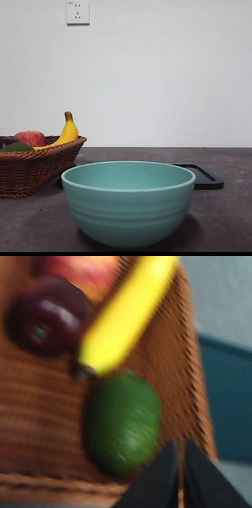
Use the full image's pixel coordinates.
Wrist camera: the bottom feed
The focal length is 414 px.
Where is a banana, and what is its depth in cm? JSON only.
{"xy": [131, 297], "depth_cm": 38.7}
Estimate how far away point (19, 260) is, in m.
0.383
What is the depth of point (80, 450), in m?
0.324
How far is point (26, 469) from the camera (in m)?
0.292
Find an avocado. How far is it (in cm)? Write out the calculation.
Pixel: (122, 422)
Endpoints: (122, 372), (122, 478)
Span in pixels = 478 - 372 = 106 px
Real span: about 8.1 cm
Depth = focal length * real span / span in pixels = 414 * 8.1 / 106 = 31.6 cm
